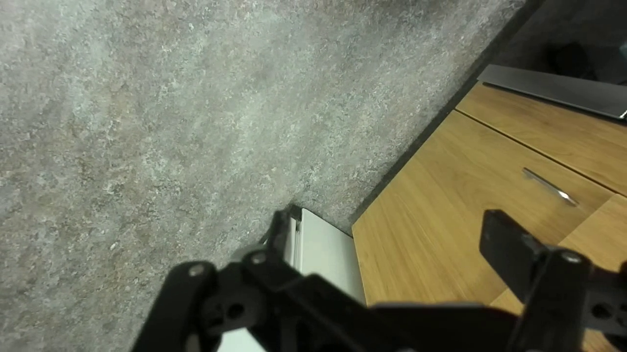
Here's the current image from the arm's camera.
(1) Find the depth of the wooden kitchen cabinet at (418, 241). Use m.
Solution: 0.763
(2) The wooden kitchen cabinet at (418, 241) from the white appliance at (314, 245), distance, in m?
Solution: 0.350
